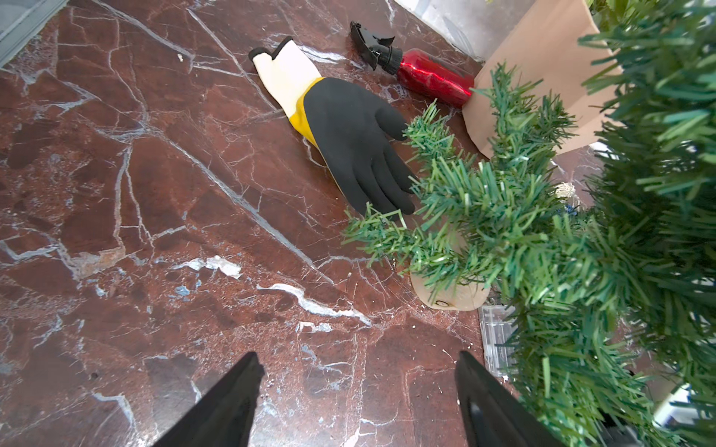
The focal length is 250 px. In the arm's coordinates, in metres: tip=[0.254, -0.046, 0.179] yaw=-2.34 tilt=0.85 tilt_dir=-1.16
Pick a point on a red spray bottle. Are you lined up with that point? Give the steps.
Red spray bottle: at (426, 75)
Spot straight below the gripper: (286, 328)
Error right in the picture ≈ 0.163 m
Error up in the picture ≈ 0.313 m
Picture right, in the arm's axes = (cos(yaw), sin(yaw)) = (cos(-2.34), sin(-2.34)) = (-0.696, -0.718)
Picture up, in the arm's axes = (-sin(yaw), cos(yaw)) = (0.718, -0.696)
Move = error right × picture right + error up × picture up = 0.163 × (-0.696, -0.718) + 0.313 × (0.718, -0.696) = (0.111, -0.335) m
New position = tip + move = (0.254, -0.046) + (0.111, -0.335) = (0.365, -0.381) m
Length of the move = √(0.111² + (-0.335)²) = 0.353 m
Lined up (within 0.02 m)? 0.353 ≥ 0.02, so no
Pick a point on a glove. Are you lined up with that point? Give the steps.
Glove: at (336, 114)
Spot straight below the gripper: (286, 328)
Error right in the picture ≈ 0.034 m
Error up in the picture ≈ 0.217 m
Picture right, in the arm's axes = (cos(yaw), sin(yaw)) = (cos(-2.34), sin(-2.34)) = (-0.696, -0.718)
Picture up, in the arm's axes = (-sin(yaw), cos(yaw)) = (0.718, -0.696)
Move = error right × picture right + error up × picture up = 0.034 × (-0.696, -0.718) + 0.217 × (0.718, -0.696) = (0.132, -0.175) m
New position = tip + move = (0.254, -0.046) + (0.132, -0.175) = (0.386, -0.221) m
Length of the move = √(0.132² + (-0.175)²) = 0.219 m
Lined up (within 0.02 m)? 0.219 ≥ 0.02, so no
